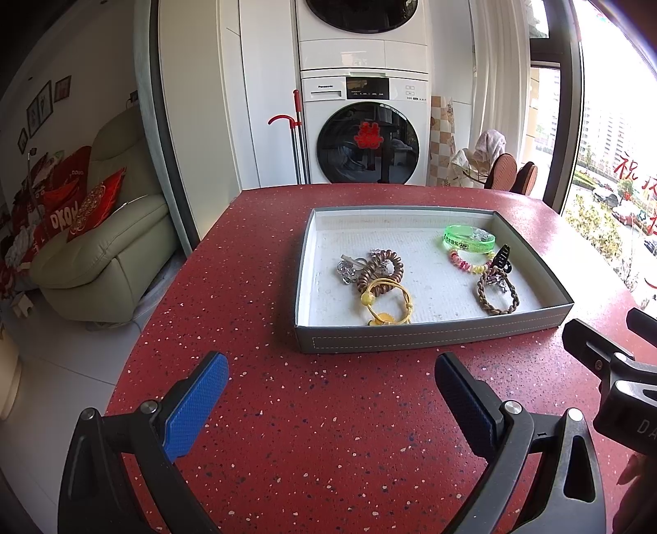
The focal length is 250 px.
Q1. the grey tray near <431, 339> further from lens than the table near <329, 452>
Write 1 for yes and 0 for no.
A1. 1

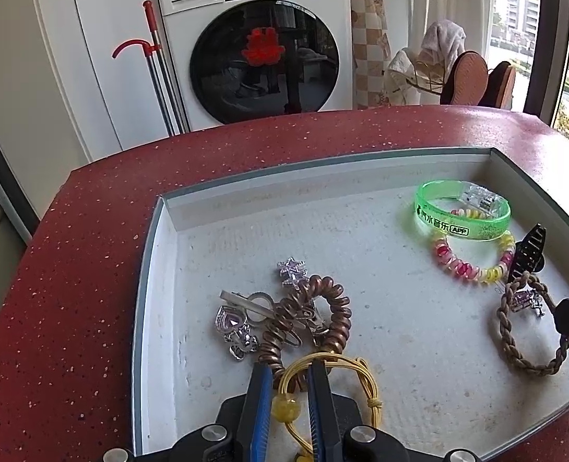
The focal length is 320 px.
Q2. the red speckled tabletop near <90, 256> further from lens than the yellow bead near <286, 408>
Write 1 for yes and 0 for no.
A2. 1

